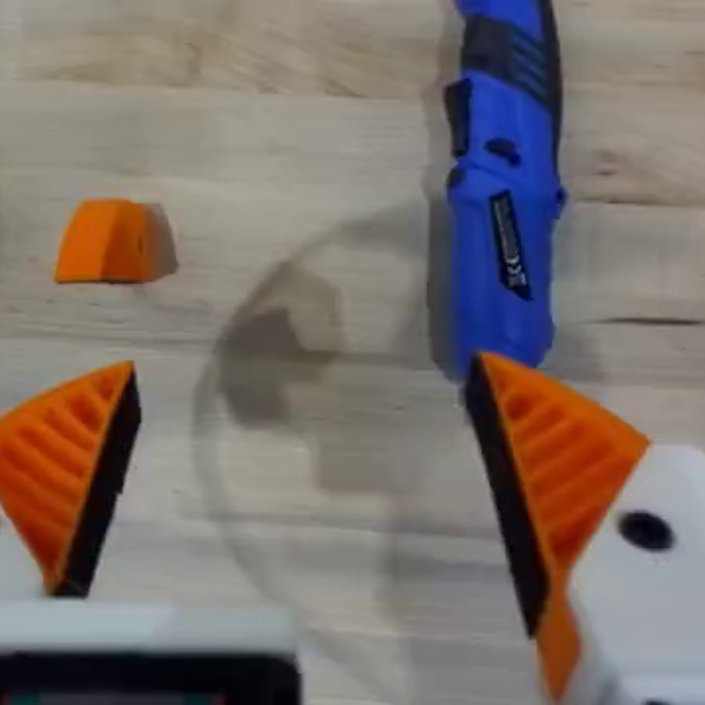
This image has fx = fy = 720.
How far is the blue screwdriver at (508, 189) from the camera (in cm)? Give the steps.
True size ~ 5.4 cm
Edge pixels: (448, 190), (563, 189)
Size in the image = sqrt((563 - 448)**2 + (190 - 189)**2) = 115 px
Depth = focal length * true size / size in the image = 720 * 5.4 / 115 = 33.8 cm
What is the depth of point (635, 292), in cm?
37.0
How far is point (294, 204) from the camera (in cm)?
37.5
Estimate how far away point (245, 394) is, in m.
0.383
